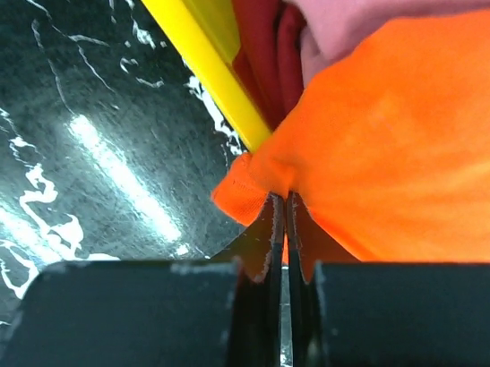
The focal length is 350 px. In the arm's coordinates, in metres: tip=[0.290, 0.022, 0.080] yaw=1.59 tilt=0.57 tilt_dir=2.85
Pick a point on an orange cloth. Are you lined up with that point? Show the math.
Orange cloth: pixel (424, 148)
Going straight down, the gripper lands at: (263, 149)
Offset right in the image: about 0.043 m
Offset up in the image: about 0.031 m
Image right, in the arm's axes = (cos(yaw), sin(yaw)) = (cos(1.59), sin(1.59)) = (-0.019, 1.000)
Image up, in the arm's axes = (-sin(yaw), cos(yaw)) = (-1.000, -0.019)
Move = offset right * image right + offset up * image up = 0.043 * (-0.019, 1.000) + 0.031 * (-1.000, -0.019) = (-0.032, 0.042) m
Goal = tip + move = (0.290, 0.022) + (-0.032, 0.042) = (0.258, 0.064) m
Distance to move = sqrt((-0.032)^2 + 0.042^2) = 0.053 m
Lined up (within 0.02 m)? 0.053 >= 0.02, so no
